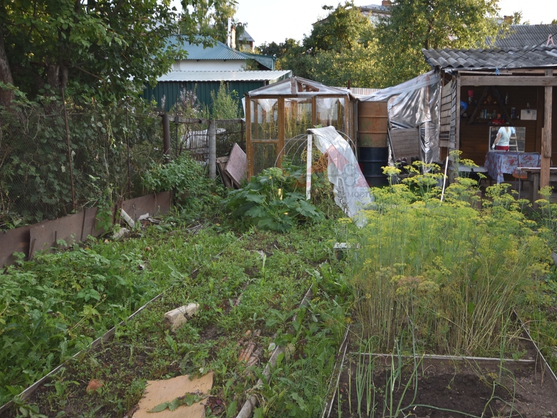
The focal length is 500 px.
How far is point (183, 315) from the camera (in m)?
4.05
